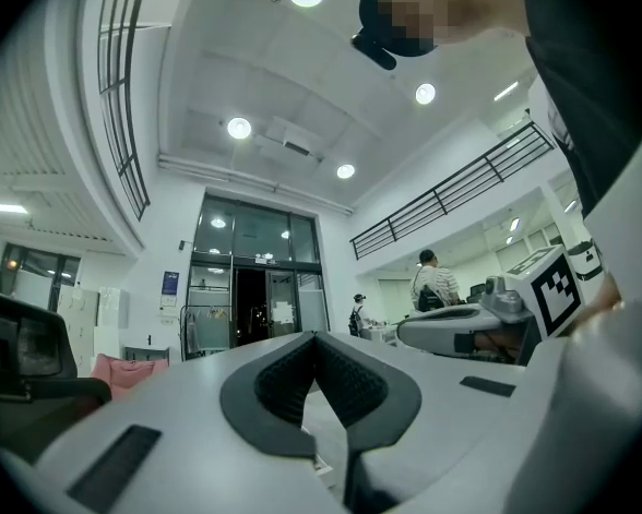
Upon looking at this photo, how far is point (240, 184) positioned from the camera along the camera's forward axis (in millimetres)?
4234

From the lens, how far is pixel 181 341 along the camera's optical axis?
7.410 feet

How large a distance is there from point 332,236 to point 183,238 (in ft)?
14.524

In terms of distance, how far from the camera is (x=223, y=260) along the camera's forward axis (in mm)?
3597

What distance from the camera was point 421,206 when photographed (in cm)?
409.6

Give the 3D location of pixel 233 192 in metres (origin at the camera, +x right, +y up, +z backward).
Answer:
(-2.467, 1.825, -4.079)

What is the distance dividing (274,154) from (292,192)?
4.260 ft

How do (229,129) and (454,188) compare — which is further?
(454,188)

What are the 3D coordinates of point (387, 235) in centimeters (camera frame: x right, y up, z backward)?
(207.9, 68.1, -496.7)

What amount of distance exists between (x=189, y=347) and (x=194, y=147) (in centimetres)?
526.9

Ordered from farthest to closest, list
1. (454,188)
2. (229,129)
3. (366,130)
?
(366,130) > (454,188) > (229,129)

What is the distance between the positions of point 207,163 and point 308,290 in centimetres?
488.3

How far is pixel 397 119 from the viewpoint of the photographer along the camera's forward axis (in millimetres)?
3859

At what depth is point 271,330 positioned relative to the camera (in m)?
3.772

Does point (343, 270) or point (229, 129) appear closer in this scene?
point (229, 129)

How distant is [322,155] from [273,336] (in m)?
5.605

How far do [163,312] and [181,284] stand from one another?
67.1 cm

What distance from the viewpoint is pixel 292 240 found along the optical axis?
5095 mm

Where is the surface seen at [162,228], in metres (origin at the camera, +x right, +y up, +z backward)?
(-3.479, 0.615, -2.676)

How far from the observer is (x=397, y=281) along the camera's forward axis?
7210mm

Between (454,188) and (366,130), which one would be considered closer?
(454,188)

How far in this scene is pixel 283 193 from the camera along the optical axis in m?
4.921

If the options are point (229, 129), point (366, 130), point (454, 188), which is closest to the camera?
point (229, 129)
